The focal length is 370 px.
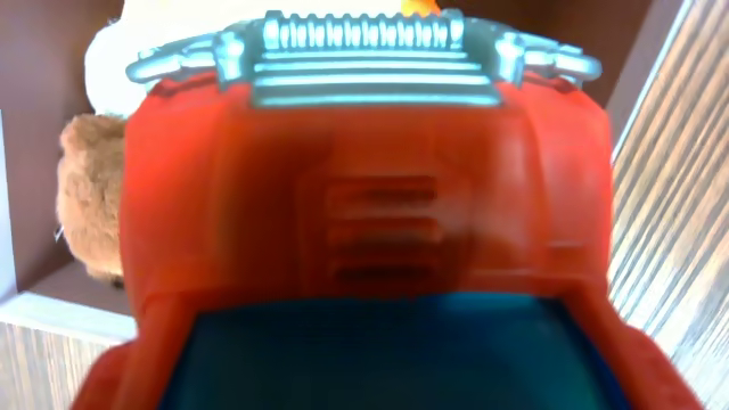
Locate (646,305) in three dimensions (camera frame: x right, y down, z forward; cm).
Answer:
(17.4, 6.2, 22.7)

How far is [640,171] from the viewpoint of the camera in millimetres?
198

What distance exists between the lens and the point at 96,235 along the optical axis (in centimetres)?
14.1

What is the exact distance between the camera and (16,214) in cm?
14.0

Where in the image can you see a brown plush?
[84,211]

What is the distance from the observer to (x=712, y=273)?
0.218 metres

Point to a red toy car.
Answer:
(365,228)

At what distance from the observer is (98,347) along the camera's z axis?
0.825ft

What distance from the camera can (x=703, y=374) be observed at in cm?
24.3

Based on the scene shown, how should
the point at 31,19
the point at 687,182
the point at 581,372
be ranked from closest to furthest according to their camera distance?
the point at 581,372
the point at 31,19
the point at 687,182

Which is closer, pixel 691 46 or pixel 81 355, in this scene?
pixel 691 46

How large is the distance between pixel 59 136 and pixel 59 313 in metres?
0.071

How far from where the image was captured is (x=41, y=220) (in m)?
0.151

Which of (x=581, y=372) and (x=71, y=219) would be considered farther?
(x=71, y=219)

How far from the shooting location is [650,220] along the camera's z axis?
0.208 metres

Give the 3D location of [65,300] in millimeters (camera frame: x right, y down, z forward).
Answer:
(-121, 38, 148)

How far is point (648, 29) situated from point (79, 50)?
20.1 cm

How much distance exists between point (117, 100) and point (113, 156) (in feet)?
0.088
